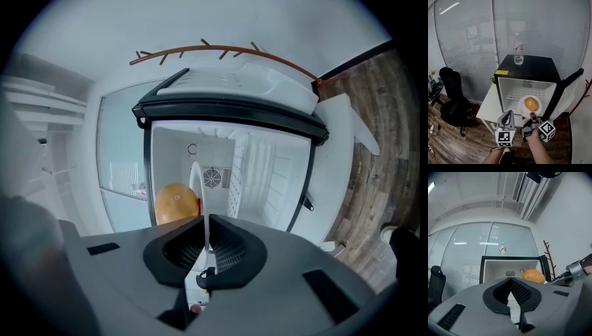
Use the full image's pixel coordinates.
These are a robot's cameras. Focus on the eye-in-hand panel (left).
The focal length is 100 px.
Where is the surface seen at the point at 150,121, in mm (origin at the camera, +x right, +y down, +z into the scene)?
(-137, -105, 198)

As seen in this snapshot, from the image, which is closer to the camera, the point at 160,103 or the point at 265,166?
the point at 160,103

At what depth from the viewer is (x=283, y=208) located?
276 mm

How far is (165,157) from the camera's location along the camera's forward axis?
0.276 meters

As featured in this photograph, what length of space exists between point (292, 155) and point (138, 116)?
42.5 centimetres

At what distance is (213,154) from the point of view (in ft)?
1.348

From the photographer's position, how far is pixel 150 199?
0.240 metres

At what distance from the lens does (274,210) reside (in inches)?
12.43

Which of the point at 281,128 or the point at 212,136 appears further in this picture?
the point at 212,136

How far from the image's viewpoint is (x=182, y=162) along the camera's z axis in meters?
0.418

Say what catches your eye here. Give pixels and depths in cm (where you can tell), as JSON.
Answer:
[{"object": "plate", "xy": [196, 180]}, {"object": "food", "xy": [175, 203], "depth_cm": 10.9}]

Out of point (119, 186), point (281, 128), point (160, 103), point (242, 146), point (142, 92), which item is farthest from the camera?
point (119, 186)

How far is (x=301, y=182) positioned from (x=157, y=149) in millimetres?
401

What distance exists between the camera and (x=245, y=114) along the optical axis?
154 millimetres

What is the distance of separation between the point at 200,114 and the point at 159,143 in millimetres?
136

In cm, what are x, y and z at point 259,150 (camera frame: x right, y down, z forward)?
(20.8, -7.2, 39.4)

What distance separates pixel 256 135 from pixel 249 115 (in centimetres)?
9.7

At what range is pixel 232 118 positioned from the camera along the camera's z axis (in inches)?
7.48
